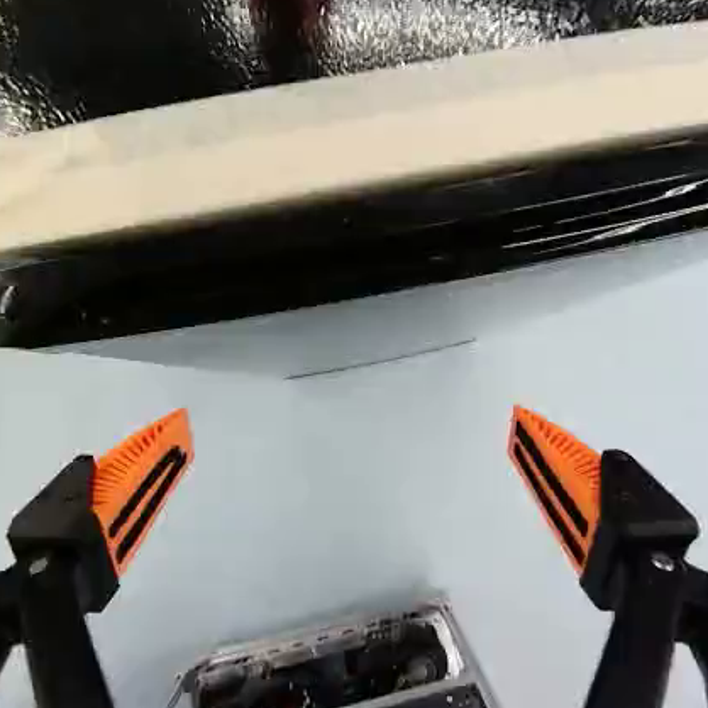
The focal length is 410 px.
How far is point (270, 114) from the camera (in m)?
0.168
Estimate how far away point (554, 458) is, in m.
0.142
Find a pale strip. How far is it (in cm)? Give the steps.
Location: (483, 114)
Edges: (413, 67), (432, 181)
Span in the image = sqrt((432 - 413)**2 + (181 - 67)**2) = 116 px
Actual span ~ 5.0 cm
Depth = focal length * actual span / span in the image = 410 * 5.0 / 116 = 17.7 cm
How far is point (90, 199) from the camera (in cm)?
16.3
